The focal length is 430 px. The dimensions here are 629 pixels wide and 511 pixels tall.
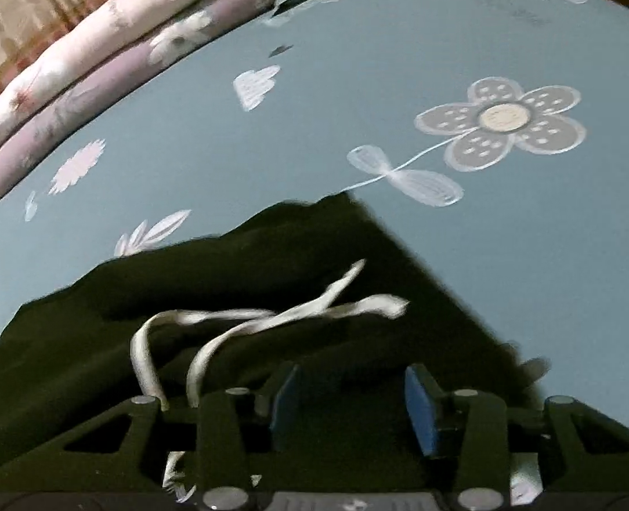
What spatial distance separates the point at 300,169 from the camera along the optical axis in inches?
16.78

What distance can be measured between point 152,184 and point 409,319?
411 millimetres

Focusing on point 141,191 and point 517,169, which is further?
point 141,191

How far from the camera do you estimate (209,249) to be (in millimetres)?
333

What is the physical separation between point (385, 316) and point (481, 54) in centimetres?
36.9

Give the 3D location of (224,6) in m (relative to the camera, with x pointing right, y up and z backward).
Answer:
(-0.207, 0.541, -0.815)

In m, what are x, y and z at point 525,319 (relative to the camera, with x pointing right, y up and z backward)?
(0.133, -0.040, -0.248)

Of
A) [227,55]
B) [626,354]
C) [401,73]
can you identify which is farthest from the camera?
[227,55]

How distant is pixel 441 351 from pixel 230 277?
0.16 metres

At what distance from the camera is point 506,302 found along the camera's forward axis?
26.2 cm

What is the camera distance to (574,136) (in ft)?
1.05

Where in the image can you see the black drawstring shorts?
[231, 316]

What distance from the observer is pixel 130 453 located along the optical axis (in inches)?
2.50

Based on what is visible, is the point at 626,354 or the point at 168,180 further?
the point at 168,180

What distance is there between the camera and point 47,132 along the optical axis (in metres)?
0.86

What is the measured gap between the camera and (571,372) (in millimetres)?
216

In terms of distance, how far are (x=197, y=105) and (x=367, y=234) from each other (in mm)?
467

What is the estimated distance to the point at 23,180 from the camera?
0.89 metres
